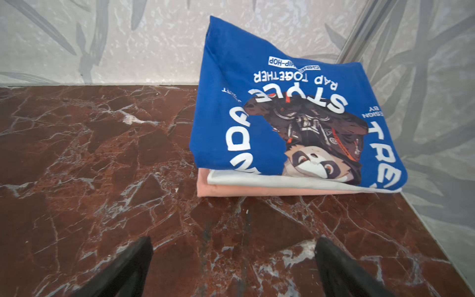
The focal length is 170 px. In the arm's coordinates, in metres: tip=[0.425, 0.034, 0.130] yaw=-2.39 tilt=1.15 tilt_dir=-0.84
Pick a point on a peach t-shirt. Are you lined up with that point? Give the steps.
Peach t-shirt: pixel (256, 191)
Spot straight below the gripper: (225, 270)
Offset right in the picture ≈ 0.040 m
Offset up in the picture ≈ 0.080 m
Picture right, in the arm's axes = (cos(yaw), sin(yaw)) = (cos(-2.39), sin(-2.39)) = (-0.731, -0.683)
Picture up, in the arm's axes = (-sin(yaw), cos(yaw)) = (0.683, -0.731)
Move = offset right × picture right + offset up × picture up = 0.040 × (-0.731, -0.683) + 0.080 × (0.683, -0.731) = (0.025, -0.086) m
Target = tip + move = (0.425, 0.034) + (0.025, -0.086) = (0.450, -0.052) m
Distance to move = √(0.025² + (-0.086)²) = 0.090 m
Lined up (within 0.02 m)? 0.090 ≥ 0.02, so no
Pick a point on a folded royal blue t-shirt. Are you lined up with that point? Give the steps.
Folded royal blue t-shirt: pixel (282, 115)
Spot straight below the gripper: (225, 270)
Offset right in the picture ≈ 0.078 m
Offset up in the picture ≈ 0.161 m
Picture right, in the arm's axes = (cos(yaw), sin(yaw)) = (cos(-2.39), sin(-2.39)) = (-0.731, -0.683)
Picture up, in the arm's axes = (-sin(yaw), cos(yaw)) = (0.683, -0.731)
Move = offset right × picture right + offset up × picture up = 0.078 × (-0.731, -0.683) + 0.161 × (0.683, -0.731) = (0.053, -0.171) m
Target = tip + move = (0.425, 0.034) + (0.053, -0.171) = (0.478, -0.137) m
Distance to move = √(0.053² + (-0.171)²) = 0.179 m
Lined up (within 0.02 m)? 0.179 ≥ 0.02, so no
